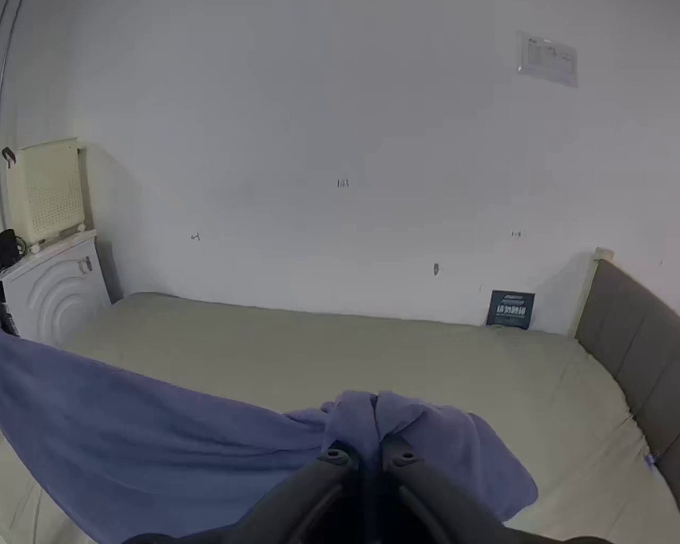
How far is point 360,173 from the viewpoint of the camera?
98.0cm

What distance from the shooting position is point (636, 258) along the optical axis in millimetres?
802

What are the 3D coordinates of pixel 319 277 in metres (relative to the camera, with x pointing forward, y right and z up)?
(1.138, -0.076, -0.020)

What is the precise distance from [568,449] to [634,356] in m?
0.346

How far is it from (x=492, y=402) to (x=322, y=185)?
847 mm

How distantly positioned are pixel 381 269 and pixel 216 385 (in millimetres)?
665

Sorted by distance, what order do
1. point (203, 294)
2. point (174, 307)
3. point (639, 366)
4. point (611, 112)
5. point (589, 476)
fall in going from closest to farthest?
point (589, 476), point (639, 366), point (611, 112), point (174, 307), point (203, 294)

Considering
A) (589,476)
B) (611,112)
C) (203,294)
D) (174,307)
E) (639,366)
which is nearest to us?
(589,476)

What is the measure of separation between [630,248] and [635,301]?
410mm

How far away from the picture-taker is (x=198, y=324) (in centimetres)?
105.1

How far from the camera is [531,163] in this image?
0.832 metres

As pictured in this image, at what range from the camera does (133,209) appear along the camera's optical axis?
4.047 ft

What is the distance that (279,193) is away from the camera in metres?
1.065

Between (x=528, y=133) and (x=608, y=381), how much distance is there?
2.651ft

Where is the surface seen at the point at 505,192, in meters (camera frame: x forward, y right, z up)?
(0.887, 0.535, 0.277)

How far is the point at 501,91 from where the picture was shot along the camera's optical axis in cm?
77.8

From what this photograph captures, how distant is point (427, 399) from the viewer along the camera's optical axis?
67.4cm

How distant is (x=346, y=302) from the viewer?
1146 mm

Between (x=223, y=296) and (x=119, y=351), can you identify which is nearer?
(x=119, y=351)

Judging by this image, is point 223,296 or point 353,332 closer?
point 353,332

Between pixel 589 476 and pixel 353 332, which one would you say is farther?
pixel 353 332

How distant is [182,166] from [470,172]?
108.8 cm

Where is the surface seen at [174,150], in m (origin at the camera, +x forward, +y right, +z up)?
(1.092, -0.688, 0.509)
